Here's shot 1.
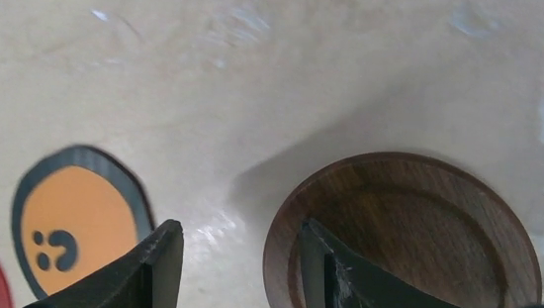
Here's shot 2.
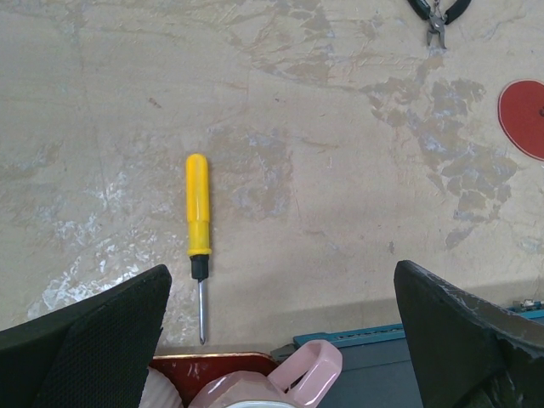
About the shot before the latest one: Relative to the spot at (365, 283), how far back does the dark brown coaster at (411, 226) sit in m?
0.049 m behind.

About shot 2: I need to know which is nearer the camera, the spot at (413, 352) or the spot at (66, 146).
The spot at (413, 352) is closest.

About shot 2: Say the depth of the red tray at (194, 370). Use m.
Roughly 0.272 m.

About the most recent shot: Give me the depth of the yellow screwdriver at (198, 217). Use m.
Its depth is about 0.290 m.

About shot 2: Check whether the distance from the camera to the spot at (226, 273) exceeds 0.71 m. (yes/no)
no

